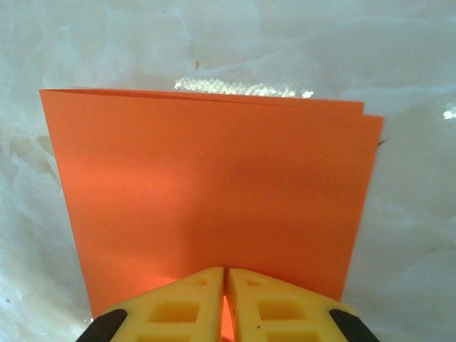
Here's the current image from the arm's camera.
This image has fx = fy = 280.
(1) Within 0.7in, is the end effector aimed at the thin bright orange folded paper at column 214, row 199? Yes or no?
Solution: No.
